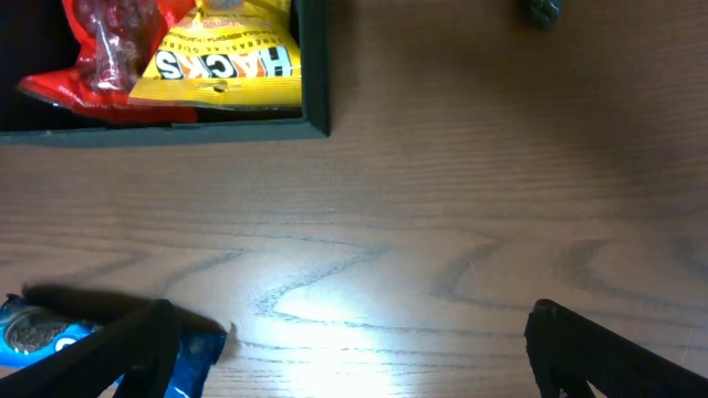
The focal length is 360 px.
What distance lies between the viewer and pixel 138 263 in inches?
11.37

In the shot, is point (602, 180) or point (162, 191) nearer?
point (602, 180)

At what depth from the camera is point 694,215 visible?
25.7cm

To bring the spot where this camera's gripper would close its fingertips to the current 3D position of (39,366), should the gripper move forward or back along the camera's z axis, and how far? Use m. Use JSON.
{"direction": "back", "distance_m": 0.035}

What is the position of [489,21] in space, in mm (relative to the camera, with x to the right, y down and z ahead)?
(101, -128, 260)

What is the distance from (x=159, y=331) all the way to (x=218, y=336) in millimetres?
220

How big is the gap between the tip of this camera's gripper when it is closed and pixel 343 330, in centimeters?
19.8

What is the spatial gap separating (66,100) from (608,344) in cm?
30.3

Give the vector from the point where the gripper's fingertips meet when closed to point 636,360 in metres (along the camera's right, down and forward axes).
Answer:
(0.050, -0.006, -0.032)

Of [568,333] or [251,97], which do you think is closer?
[568,333]

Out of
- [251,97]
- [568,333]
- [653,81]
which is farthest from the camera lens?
[653,81]

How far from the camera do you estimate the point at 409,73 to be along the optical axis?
0.27 metres

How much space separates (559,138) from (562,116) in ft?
0.05

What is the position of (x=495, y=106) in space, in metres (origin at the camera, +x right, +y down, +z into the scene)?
(0.106, -0.067, 0.263)

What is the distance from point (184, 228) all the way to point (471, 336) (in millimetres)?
240

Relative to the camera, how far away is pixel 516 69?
0.854ft

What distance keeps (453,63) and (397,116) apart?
5.6 centimetres

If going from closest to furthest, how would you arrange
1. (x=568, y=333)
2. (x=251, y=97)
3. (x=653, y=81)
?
(x=568, y=333), (x=251, y=97), (x=653, y=81)

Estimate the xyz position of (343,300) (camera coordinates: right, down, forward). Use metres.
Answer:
(-0.006, 0.080, 0.279)

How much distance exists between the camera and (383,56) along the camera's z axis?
266 mm

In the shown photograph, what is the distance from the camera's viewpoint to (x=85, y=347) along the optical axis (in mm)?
66

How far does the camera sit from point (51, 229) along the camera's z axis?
0.960 ft

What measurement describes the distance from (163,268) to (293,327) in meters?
0.12

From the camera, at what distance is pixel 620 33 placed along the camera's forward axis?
0.25m

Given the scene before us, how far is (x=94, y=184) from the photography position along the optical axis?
288 millimetres

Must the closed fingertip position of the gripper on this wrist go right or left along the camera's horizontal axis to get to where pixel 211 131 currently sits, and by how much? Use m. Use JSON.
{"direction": "left", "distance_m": 0.082}

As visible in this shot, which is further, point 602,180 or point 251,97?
point 602,180
